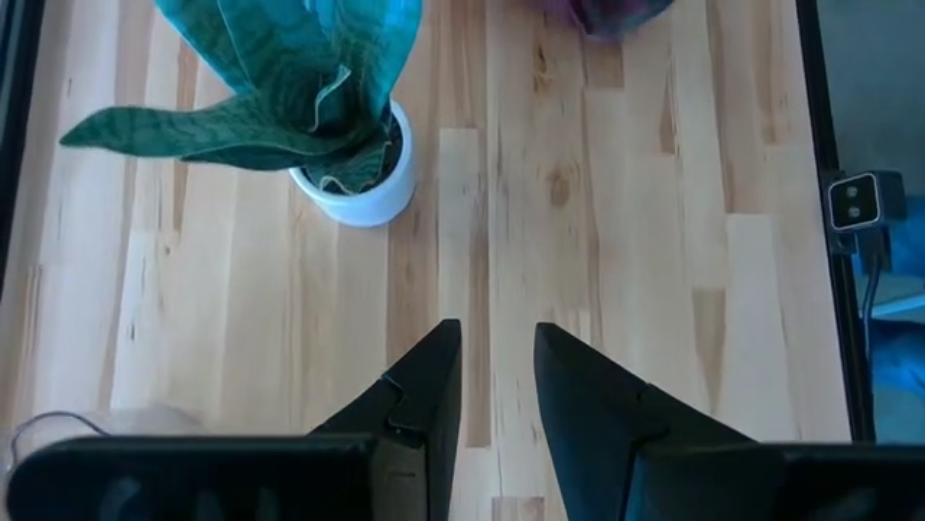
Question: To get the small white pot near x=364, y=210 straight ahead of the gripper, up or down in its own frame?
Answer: You'd move down.

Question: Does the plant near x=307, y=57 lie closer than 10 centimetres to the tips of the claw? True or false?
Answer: false

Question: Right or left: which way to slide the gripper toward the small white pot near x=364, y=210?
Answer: From what I can see, left.

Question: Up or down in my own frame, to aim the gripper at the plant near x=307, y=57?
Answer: You'd move up.

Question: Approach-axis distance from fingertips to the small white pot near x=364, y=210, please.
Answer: It's 0.272 metres.

